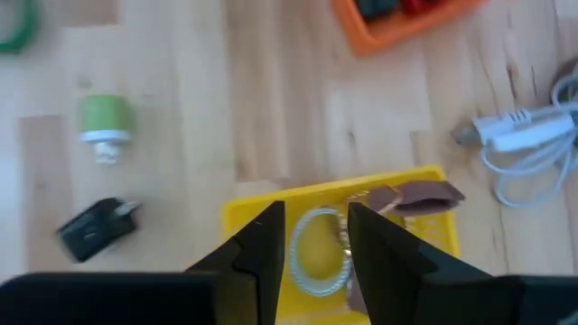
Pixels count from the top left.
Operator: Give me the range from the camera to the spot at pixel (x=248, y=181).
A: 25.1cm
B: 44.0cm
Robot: A
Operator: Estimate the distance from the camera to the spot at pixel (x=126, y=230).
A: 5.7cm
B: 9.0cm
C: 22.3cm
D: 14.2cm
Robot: C
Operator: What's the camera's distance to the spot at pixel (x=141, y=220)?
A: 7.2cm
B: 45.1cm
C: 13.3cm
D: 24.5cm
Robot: D
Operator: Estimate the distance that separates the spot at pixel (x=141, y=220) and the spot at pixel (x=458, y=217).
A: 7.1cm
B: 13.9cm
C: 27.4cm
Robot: C
